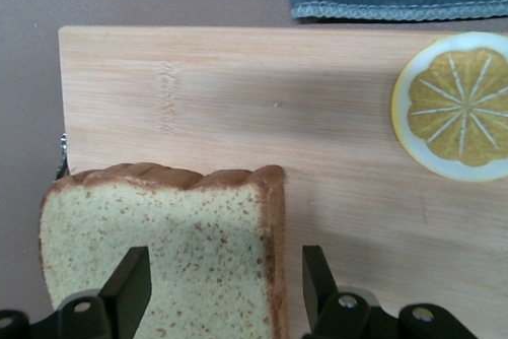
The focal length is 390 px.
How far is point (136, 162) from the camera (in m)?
0.213
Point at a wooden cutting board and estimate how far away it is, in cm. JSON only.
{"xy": [203, 100], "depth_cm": 19.3}
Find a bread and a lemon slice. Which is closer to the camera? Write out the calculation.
Bread: pixel (212, 228), depth ≈ 18.4 cm
Lemon slice: pixel (476, 102), depth ≈ 15.0 cm
Compare the depths: 15.0 < 18.4
Closer: lemon slice
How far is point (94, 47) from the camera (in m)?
0.207
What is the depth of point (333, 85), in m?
0.170
